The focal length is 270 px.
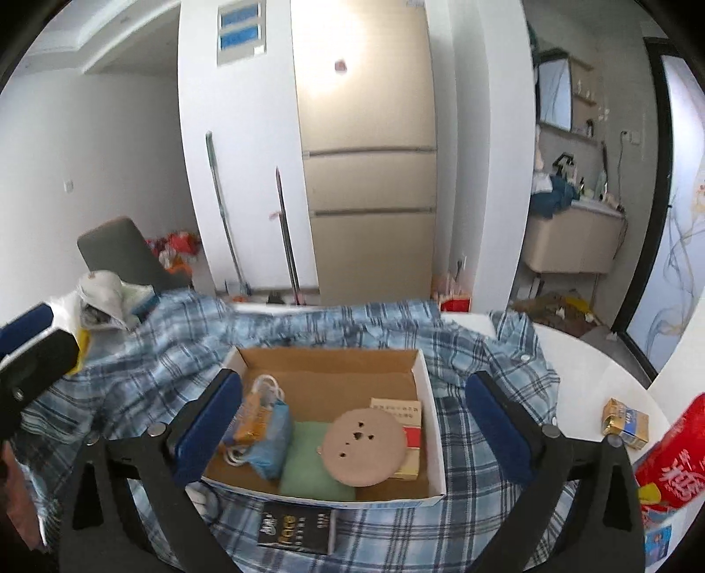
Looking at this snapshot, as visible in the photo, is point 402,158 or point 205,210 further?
point 205,210

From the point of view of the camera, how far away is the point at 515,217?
1078 millimetres

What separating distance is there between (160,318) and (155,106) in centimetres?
331.5

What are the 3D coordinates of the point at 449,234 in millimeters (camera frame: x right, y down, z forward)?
(625, -379, 1612)

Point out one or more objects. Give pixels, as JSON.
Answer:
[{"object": "small pack", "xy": [625, 422]}]

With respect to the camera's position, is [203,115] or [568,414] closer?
[568,414]

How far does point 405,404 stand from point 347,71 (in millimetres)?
1058

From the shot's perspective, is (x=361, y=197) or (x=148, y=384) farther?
(x=361, y=197)

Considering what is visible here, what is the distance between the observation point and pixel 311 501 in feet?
0.569

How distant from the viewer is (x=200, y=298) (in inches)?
18.15

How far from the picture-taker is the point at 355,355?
328mm

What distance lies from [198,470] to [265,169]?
1.656 metres

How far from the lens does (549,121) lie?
3.577 feet

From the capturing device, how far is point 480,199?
3.715 ft

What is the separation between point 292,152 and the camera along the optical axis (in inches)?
54.28

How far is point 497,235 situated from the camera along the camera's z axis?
113.9cm

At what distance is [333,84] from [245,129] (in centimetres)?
78.5

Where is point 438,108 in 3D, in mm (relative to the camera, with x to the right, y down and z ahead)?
(495, -1050, 1211)
